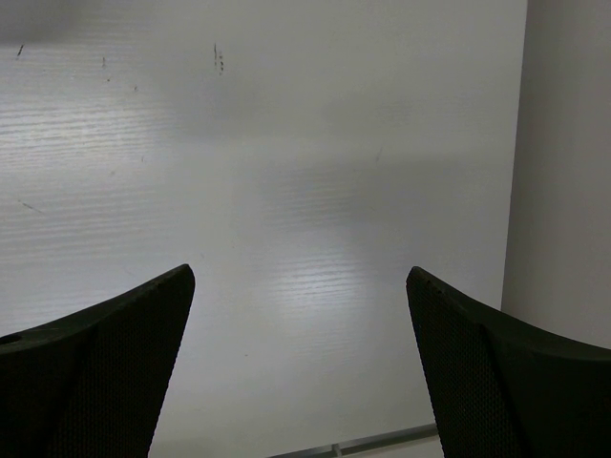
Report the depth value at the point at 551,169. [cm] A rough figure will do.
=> ~31 cm
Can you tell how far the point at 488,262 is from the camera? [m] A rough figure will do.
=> ~0.33 m
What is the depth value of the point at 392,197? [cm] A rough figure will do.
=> ~30 cm
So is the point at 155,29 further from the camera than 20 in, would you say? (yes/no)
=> no
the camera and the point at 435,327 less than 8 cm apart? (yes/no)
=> no
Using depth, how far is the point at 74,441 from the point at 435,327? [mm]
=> ~95 mm
